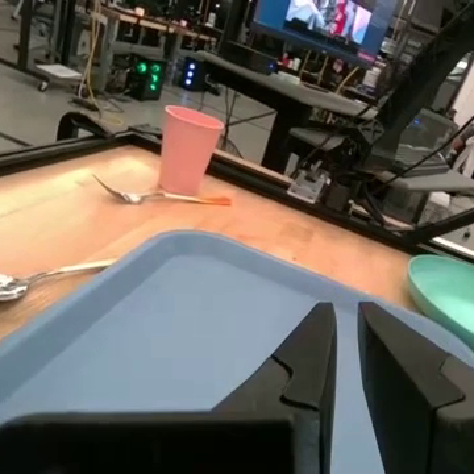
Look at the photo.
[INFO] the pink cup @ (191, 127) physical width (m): 0.06
